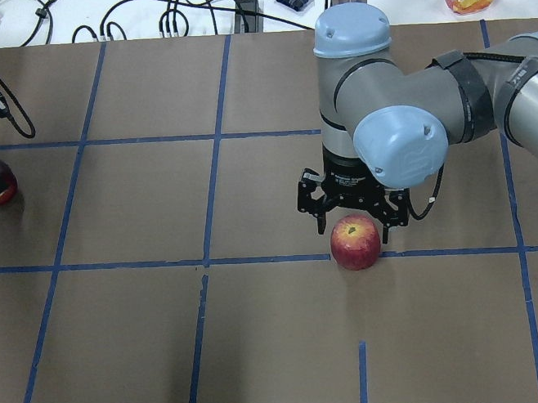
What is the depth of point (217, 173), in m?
0.96
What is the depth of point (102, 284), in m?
0.89
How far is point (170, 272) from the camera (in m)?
0.90
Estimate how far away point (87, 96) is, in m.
1.04
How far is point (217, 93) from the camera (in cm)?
103.7
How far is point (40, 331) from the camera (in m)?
0.86
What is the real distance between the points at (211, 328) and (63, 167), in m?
0.41
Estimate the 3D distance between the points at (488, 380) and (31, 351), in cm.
67.1
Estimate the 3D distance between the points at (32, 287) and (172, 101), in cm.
40.1
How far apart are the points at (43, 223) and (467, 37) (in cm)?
81.0
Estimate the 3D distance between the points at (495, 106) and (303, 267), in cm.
43.8
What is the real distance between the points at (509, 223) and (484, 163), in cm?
11.5
